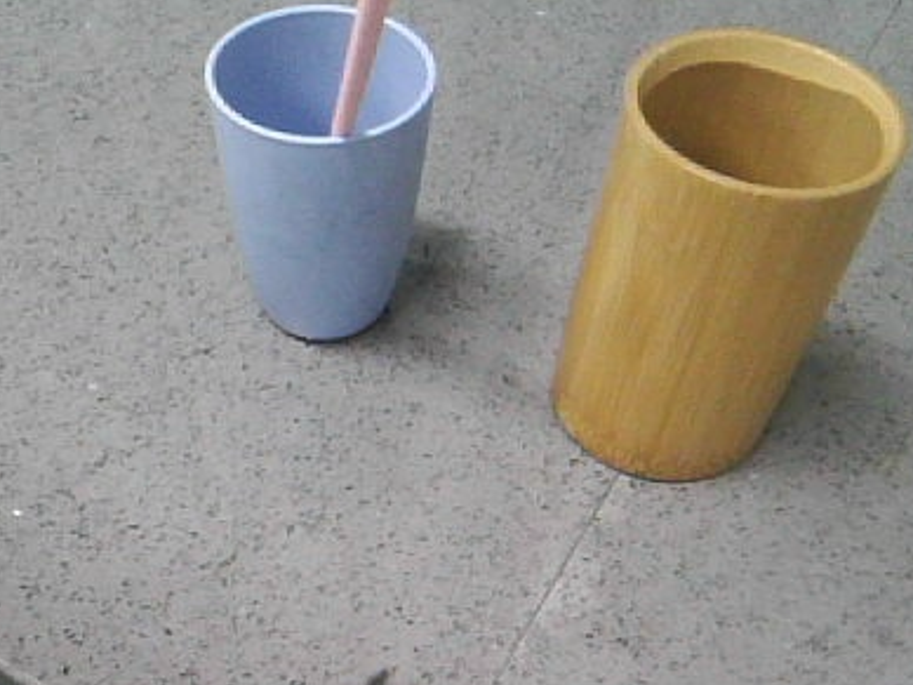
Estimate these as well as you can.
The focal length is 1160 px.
Prompt: Work out the camera-relative left/right, up/down and forward/back move that takes the bamboo holder at 758,147 to the spot where the blue cup at 325,205 is. Round it.
Response: 0.14 m to the left, then 0.02 m down, then 0.00 m forward.

Prompt: Is the 0.1 m opening of the gripper too small for the bamboo holder at 758,147?
Response: No.

